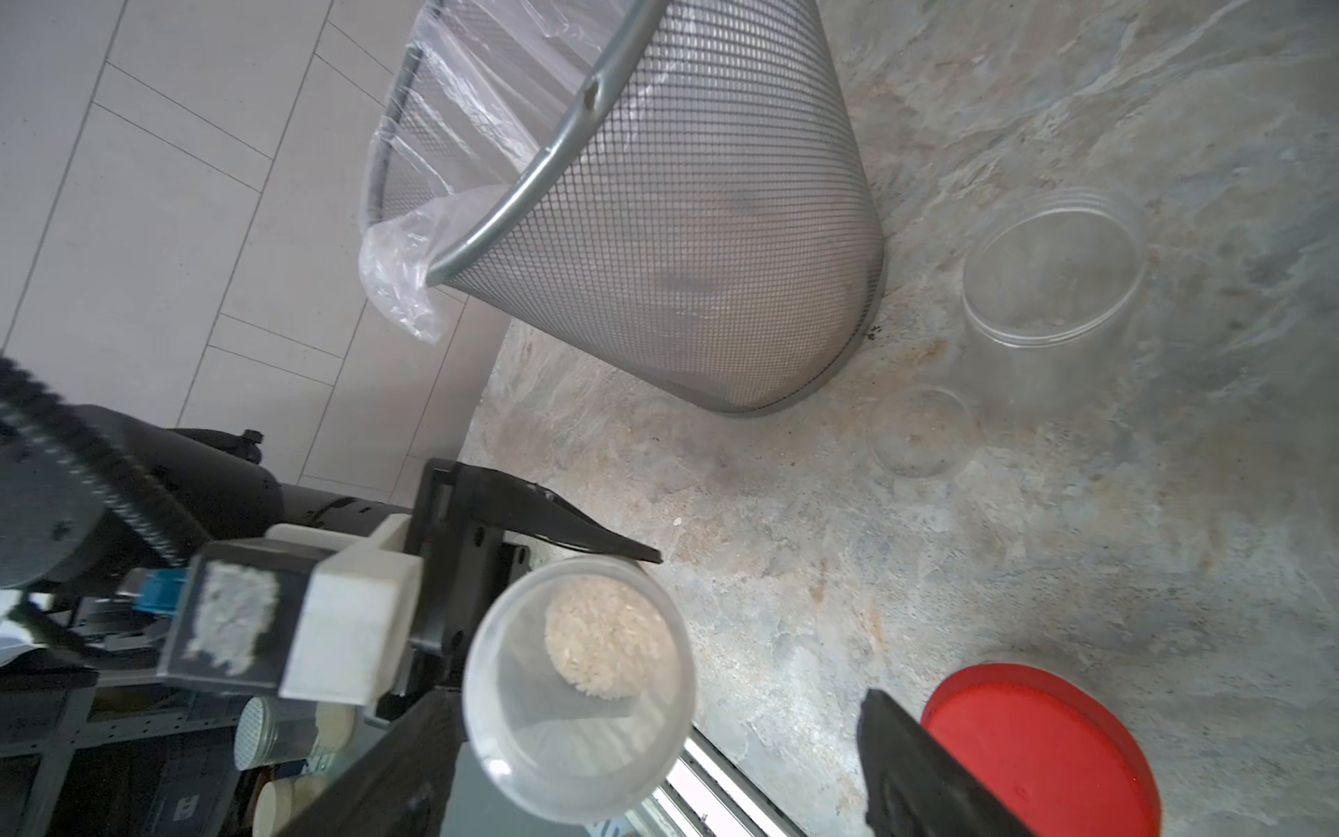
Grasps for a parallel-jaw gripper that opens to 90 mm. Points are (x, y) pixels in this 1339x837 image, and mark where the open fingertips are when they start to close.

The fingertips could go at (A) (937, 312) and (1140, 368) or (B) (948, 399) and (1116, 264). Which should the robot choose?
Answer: A

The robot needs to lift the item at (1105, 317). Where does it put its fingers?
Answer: [[945, 312], [1176, 283]]

